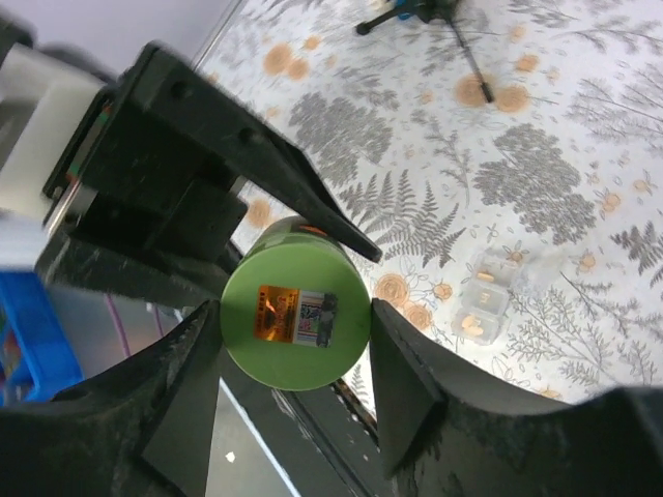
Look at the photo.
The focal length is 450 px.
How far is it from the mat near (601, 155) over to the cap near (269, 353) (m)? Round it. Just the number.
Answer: 0.42
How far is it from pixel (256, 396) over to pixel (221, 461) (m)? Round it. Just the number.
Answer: 0.11
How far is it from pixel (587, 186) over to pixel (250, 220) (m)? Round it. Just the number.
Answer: 0.40
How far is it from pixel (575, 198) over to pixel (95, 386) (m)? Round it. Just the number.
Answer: 0.47
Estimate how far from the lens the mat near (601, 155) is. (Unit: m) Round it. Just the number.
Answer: 0.44
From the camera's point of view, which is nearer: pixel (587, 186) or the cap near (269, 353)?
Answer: cap near (269, 353)
